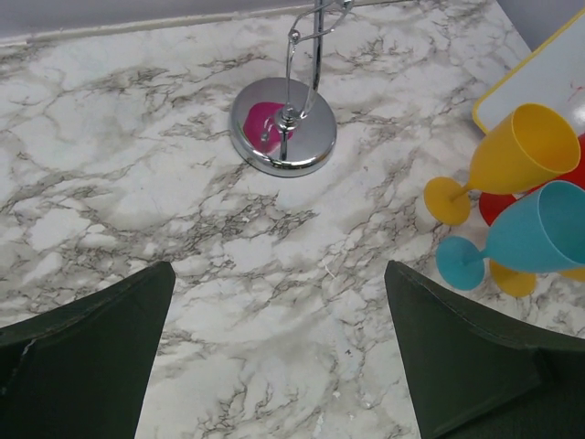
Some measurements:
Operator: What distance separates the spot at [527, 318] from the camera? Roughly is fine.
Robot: It's about 48 centimeters away.
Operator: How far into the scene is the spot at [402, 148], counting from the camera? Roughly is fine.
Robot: About 53 centimeters from the camera.
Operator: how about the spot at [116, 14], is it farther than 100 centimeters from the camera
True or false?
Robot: false
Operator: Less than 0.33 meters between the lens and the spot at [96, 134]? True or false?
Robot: false
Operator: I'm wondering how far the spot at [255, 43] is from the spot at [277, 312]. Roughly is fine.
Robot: Straight line: 39 centimeters.
